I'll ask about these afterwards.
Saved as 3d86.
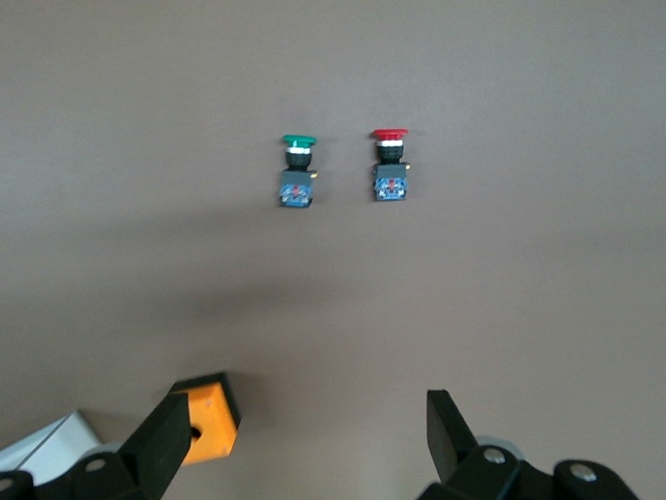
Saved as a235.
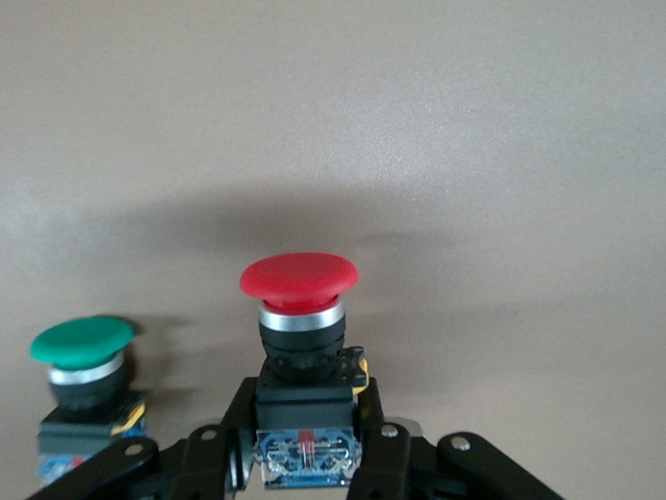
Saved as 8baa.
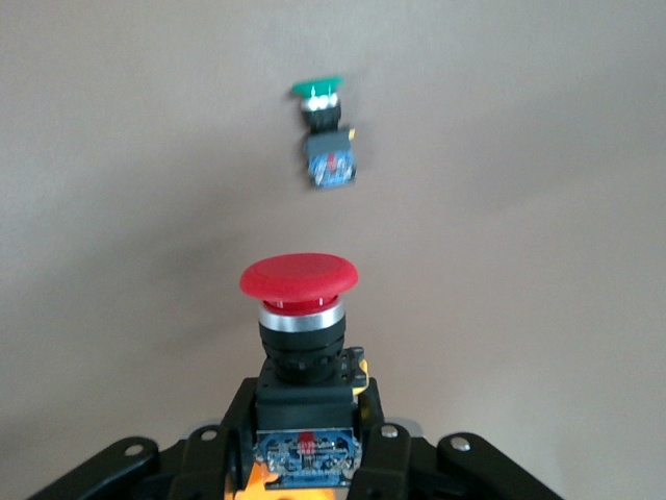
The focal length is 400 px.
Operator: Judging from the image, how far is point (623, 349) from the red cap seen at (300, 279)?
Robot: 46.3 cm
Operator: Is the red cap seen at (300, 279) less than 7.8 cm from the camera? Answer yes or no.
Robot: No
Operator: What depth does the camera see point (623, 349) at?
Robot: 44.0 cm
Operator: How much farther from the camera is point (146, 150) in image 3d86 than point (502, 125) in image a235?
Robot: 28.6 cm
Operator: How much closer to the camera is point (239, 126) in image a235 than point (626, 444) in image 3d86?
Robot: 38.1 cm
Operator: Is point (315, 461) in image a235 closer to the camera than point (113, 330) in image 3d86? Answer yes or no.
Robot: Yes
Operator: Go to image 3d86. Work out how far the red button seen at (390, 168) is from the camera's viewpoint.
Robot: 44.6 cm
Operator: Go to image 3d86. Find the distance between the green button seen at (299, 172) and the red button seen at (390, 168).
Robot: 10.1 cm
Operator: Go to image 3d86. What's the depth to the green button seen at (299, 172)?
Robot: 44.6 cm
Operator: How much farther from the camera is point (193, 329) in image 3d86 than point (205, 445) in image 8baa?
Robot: 40.6 cm
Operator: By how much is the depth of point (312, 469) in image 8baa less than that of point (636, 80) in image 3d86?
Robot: 31.1 cm
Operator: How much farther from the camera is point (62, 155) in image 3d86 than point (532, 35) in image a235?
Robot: 29.3 cm
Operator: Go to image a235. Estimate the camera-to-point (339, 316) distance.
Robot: 13.6 cm
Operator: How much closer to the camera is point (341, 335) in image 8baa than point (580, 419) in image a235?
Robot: 6.1 cm
